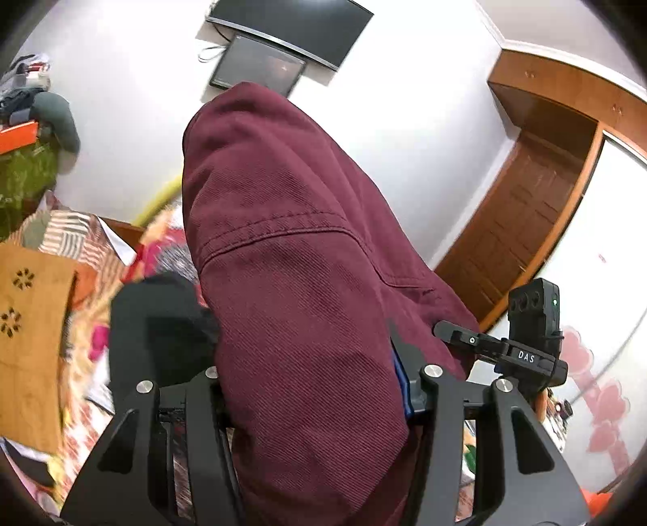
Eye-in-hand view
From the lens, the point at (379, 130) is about 1.353 m away.
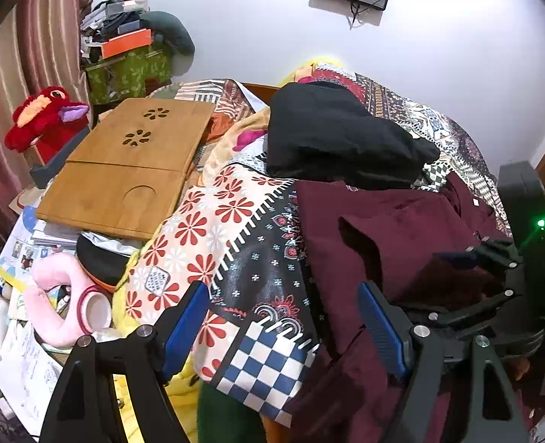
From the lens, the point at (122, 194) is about 0.370 m away.
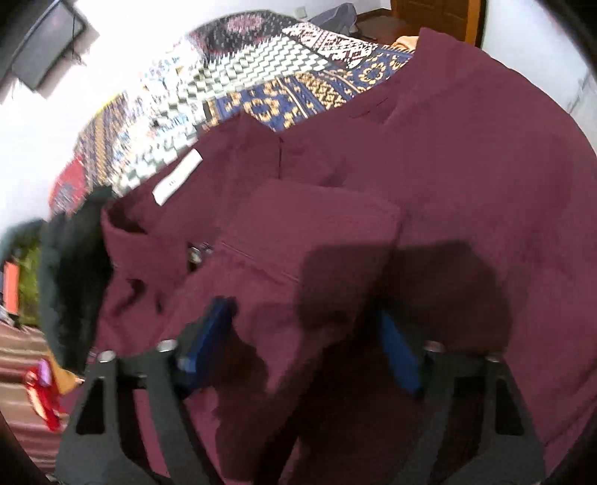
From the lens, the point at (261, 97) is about 0.232 m away.
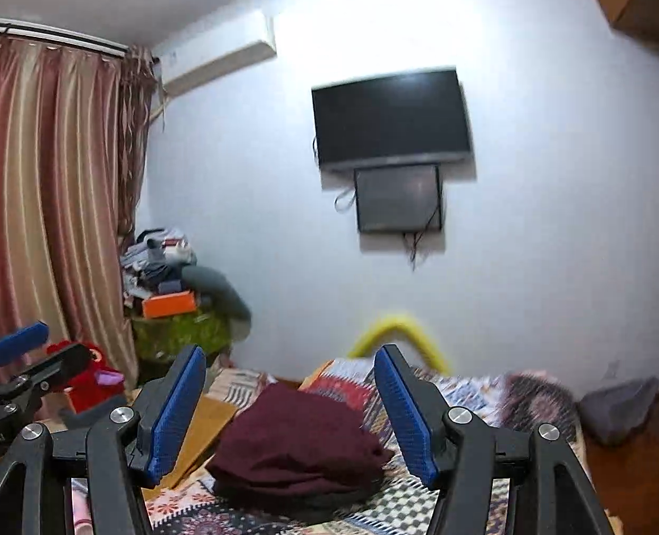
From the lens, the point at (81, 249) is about 1.412 m away.
